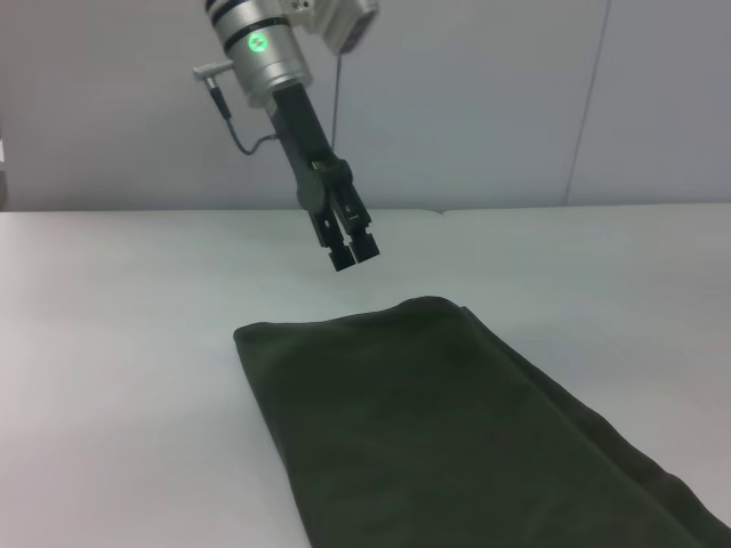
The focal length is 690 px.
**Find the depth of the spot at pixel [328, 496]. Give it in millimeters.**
414 millimeters

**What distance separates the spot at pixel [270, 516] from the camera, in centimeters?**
39.6 centimeters

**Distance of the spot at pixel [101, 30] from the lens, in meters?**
0.797 meters

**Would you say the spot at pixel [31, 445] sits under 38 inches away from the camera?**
yes

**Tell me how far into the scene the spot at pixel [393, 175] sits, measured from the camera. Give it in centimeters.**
98.5 centimeters

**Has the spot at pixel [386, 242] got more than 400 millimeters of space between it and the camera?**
yes

